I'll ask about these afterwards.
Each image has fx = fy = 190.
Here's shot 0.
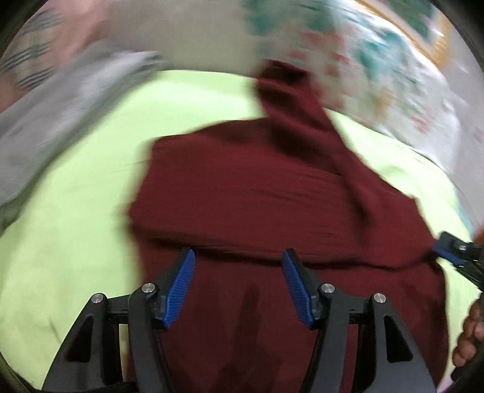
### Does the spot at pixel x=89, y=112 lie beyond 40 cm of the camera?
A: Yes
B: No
B

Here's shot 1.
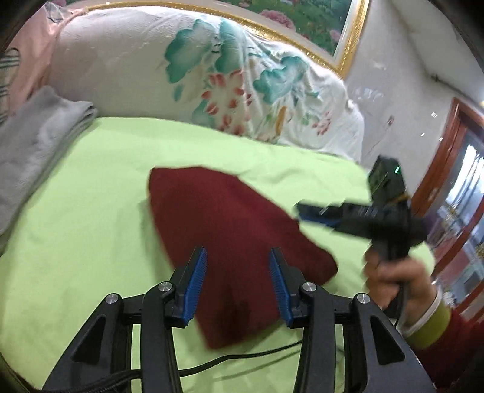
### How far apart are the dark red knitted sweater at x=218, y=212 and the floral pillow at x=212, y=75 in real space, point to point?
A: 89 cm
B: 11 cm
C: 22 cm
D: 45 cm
D

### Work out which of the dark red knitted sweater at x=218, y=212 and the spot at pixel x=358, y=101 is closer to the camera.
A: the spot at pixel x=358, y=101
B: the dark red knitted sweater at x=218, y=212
B

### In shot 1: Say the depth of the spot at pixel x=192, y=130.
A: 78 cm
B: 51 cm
B

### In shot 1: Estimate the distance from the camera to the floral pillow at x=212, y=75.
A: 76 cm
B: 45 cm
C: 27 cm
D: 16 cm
B

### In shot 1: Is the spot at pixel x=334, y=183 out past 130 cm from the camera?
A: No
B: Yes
A

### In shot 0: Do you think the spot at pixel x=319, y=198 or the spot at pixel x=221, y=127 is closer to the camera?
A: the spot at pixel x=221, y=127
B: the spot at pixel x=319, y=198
B

